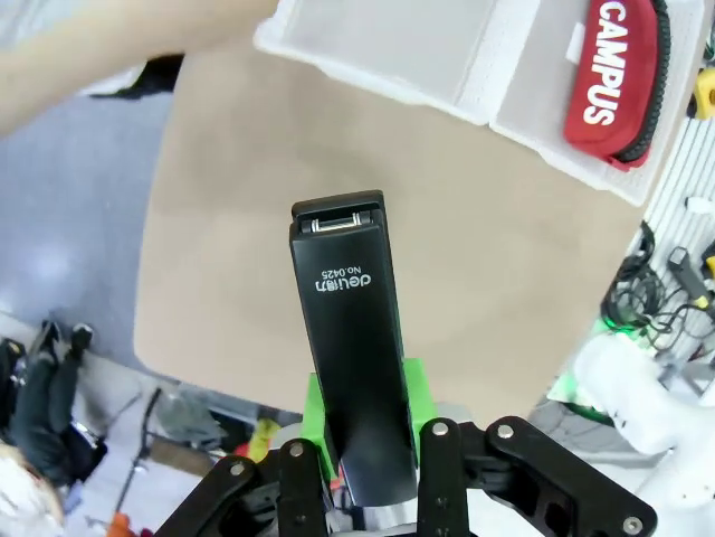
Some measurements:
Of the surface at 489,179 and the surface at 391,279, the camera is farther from the surface at 489,179.
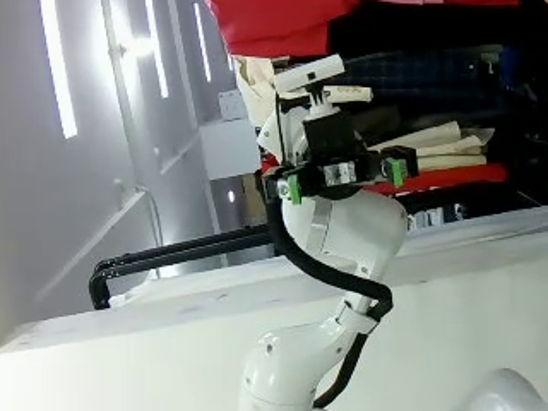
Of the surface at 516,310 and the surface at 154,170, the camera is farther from the surface at 154,170.
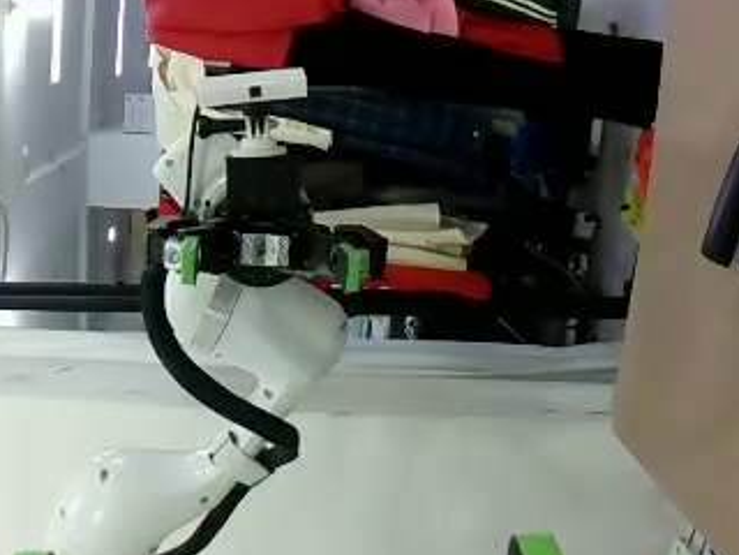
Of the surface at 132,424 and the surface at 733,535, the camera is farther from the surface at 132,424.
